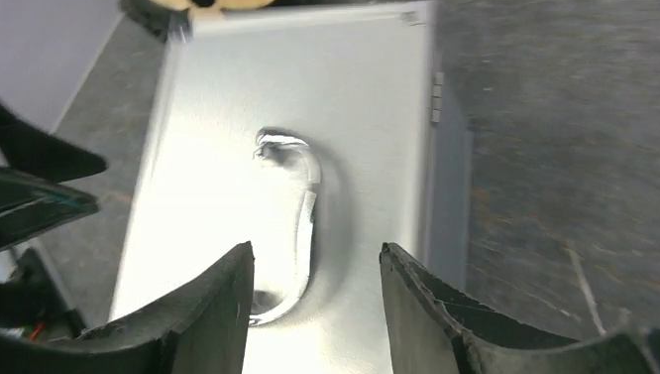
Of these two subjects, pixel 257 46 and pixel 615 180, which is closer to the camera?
pixel 257 46

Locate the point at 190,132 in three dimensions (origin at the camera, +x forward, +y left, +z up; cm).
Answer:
(28.1, 9.1, 3.6)

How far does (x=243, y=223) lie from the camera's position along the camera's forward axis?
24.5cm

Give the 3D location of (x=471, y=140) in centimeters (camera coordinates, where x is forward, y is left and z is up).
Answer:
(35.9, -11.7, 3.8)

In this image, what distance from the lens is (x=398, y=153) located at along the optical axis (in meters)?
0.211

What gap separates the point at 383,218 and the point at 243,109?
0.390 ft

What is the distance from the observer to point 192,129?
0.922 ft

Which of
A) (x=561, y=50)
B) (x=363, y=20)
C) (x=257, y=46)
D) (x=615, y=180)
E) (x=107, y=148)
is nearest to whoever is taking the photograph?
(x=363, y=20)

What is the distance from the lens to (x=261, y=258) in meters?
0.232

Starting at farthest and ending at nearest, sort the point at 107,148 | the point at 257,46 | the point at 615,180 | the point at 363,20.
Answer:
1. the point at 107,148
2. the point at 615,180
3. the point at 257,46
4. the point at 363,20

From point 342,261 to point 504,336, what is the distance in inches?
5.66

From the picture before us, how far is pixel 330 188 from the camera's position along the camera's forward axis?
0.736ft

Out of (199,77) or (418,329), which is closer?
(418,329)

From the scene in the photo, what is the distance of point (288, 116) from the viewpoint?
0.820 ft

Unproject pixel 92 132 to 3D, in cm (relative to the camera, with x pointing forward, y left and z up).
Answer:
(64.0, 35.9, 8.2)

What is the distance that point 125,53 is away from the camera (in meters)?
0.650

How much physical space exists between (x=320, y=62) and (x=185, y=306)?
19.0 cm

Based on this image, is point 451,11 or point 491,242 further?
point 451,11

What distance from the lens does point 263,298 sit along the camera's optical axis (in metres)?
0.224

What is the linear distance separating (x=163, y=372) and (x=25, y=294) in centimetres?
62.7

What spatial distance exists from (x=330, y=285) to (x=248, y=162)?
91mm

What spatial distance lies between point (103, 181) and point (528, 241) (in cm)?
54.4

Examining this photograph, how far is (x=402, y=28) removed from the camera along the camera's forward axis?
0.752 ft
